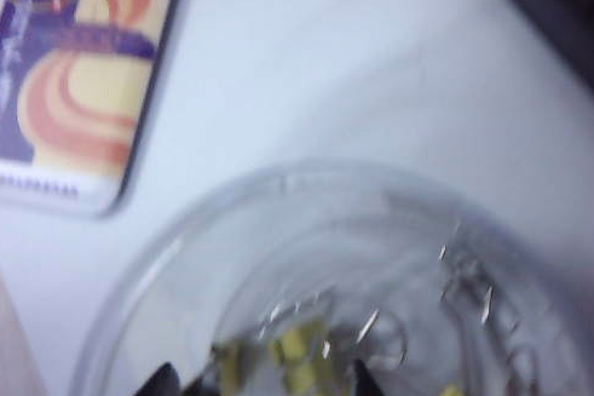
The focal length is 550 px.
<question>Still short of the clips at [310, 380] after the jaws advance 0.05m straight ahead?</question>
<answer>No.</answer>
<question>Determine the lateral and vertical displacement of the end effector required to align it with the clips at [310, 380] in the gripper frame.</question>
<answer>Right 0.006m / down 0.048m.</answer>
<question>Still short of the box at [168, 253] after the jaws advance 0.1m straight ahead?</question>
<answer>No.</answer>
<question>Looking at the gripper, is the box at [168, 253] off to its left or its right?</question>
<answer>Left.</answer>
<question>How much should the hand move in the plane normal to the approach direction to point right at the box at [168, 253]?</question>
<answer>Left 0.041m / down 0.039m.</answer>
